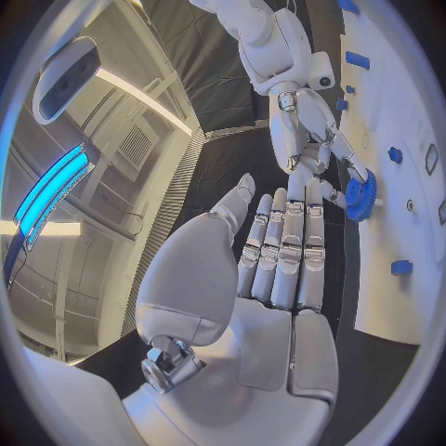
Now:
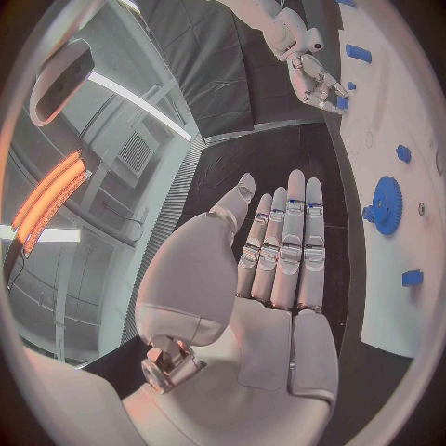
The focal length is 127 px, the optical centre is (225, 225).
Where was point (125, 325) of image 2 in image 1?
[125, 318]
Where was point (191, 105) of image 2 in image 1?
[193, 99]
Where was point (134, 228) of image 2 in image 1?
[134, 221]
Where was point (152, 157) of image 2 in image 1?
[153, 151]
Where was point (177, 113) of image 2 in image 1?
[177, 107]
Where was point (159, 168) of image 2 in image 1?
[159, 162]
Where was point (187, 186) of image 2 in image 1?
[187, 180]
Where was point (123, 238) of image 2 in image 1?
[123, 231]
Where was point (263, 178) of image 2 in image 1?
[263, 177]
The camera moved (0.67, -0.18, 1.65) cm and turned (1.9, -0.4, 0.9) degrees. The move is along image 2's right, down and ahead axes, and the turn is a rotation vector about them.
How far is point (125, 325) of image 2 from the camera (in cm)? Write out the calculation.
Match in image 1: (125, 318)
Lens distortion: too large to triangulate
Depth by eye ≈ 115.3 cm
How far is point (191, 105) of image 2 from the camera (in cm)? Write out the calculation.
Match in image 1: (193, 99)
Lens distortion: too large to triangulate
Depth by eye ≈ 109.0 cm
